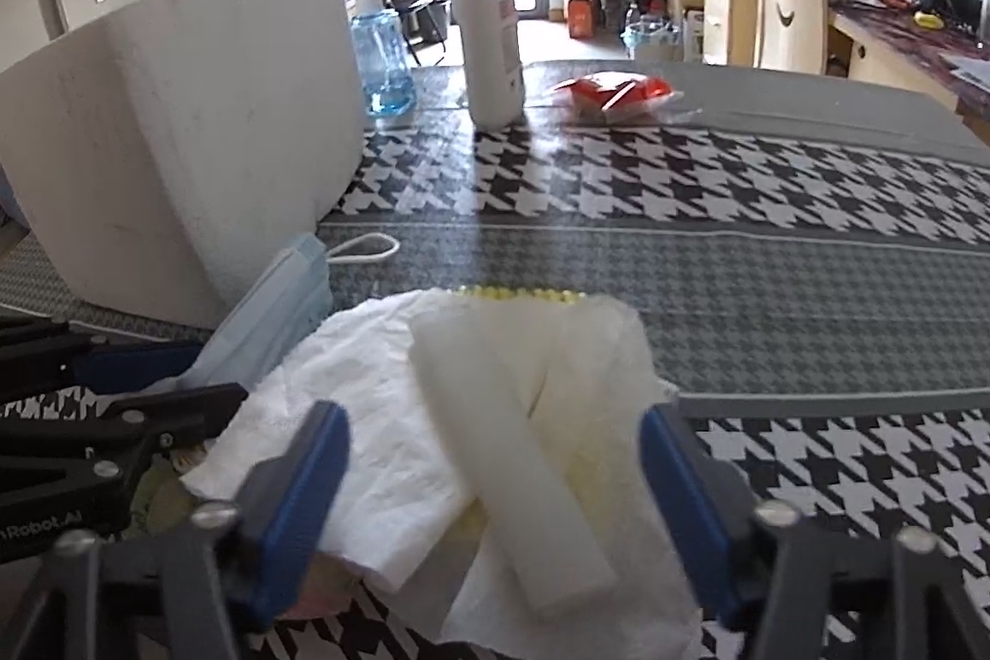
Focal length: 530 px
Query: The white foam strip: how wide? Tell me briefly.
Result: The true width of the white foam strip is 2.2 cm.
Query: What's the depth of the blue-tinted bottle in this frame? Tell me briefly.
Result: The range from the camera to the blue-tinted bottle is 39.0 cm.
